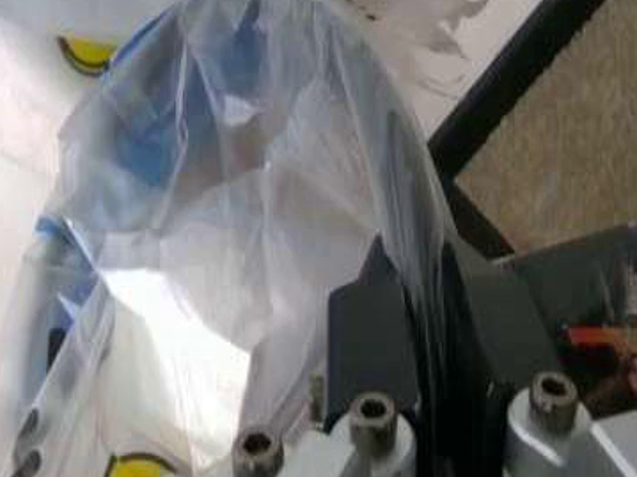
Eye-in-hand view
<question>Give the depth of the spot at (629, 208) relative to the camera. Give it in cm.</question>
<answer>I'd estimate 45.4 cm.</answer>
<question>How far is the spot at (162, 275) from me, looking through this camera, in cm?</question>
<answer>About 18.4 cm from the camera.</answer>
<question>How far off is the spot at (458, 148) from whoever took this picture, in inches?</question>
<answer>The depth is 22.5 in.</answer>
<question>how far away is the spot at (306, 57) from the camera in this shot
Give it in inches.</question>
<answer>It's roughly 6.1 in from the lens.</answer>
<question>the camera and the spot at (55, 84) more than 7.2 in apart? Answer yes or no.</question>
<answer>Yes.</answer>
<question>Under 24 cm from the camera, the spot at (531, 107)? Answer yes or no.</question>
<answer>No.</answer>
